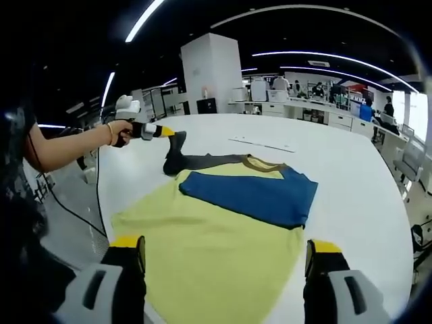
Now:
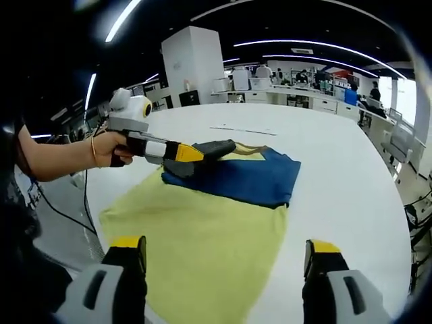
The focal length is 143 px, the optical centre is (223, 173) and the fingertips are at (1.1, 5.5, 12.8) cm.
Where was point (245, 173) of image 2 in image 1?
[263, 191]
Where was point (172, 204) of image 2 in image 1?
[188, 216]
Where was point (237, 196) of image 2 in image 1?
[255, 214]
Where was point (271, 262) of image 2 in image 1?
[283, 282]
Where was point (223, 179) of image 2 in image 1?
[241, 196]
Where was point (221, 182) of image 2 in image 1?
[238, 198]
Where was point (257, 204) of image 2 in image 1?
[274, 224]
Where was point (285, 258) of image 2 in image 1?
[297, 278]
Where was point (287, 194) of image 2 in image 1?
[303, 216]
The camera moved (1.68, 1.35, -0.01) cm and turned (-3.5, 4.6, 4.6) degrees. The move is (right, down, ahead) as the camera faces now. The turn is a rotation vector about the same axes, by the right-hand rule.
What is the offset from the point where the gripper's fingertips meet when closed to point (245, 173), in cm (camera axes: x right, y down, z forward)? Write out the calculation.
In image 1: (263, 191)
Lens distortion: small
Corrected for the turn = (263, 191) rotated by (3.5, -4.6, -4.6) degrees = (252, 179)
Parallax in x = 252 − 245 = 7 px, too small to triangulate
Estimated depth ≈ 30.9 cm
Right of the camera ≈ 4.9 cm
Down from the camera ≈ -0.1 cm
From the fingertips = (right, down, depth) − fingertips = (4.9, -0.1, 30.9) − (1.1, 5.5, 12.8) = (3.8, -5.6, 18.1) cm
Between the fingers? no
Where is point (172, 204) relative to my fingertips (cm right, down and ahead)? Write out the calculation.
In image 1: (188, 216)
Lens distortion: small
Corrected for the turn = (188, 216) rotated by (3.5, -4.6, -4.6) degrees = (180, 211)
Parallax in x = 180 − 172 = 8 px, too small to triangulate
Estimated depth ≈ 26.3 cm
Right of the camera ≈ -9.9 cm
Down from the camera ≈ 6.1 cm
From the fingertips = (right, down, depth) − fingertips = (-9.9, 6.1, 26.3) − (1.1, 5.5, 12.8) = (-11.0, 0.6, 13.5) cm
Between the fingers? no
